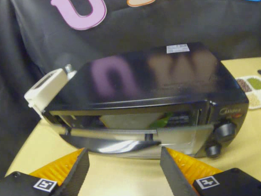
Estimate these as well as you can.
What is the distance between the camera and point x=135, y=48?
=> The camera is 61cm from point x=135, y=48.
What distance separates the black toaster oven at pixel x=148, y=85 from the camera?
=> 19cm, roughly.
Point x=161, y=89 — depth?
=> It's roughly 17cm from the lens.
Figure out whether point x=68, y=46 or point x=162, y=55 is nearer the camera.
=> point x=162, y=55
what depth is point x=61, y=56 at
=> It's 73cm away.
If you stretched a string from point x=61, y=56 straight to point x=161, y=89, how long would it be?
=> Roughly 77cm in a straight line.
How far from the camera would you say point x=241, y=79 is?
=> Its depth is about 37cm.
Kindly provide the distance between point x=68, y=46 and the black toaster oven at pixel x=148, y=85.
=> Just about 69cm.
